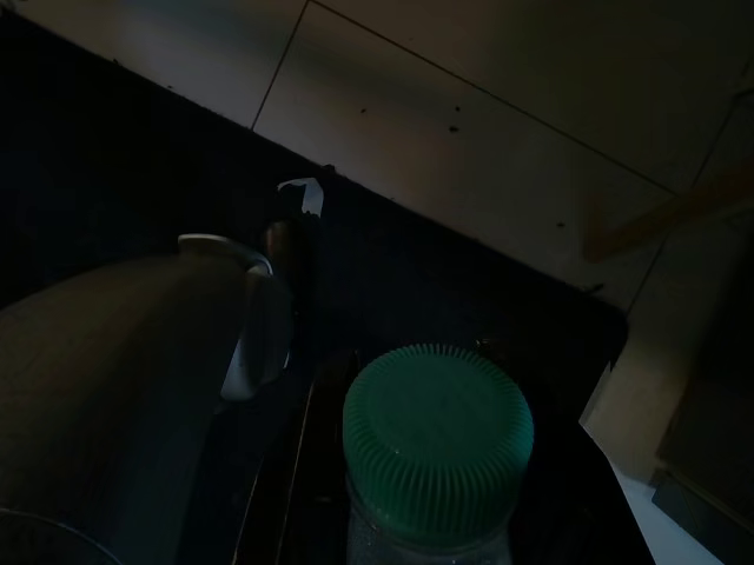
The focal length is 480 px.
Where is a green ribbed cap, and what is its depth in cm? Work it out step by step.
Location: (438, 429)
Endpoints: (344, 446), (531, 446)
Size in the image = 531 - 344 = 187 px
Real size ≈ 2.5 cm
Distance = focal length · real size / size in the image = 480 · 2.5 / 187 = 6.4 cm
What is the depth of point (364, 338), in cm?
63.3
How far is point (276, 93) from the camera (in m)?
0.61
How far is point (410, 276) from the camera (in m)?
0.63
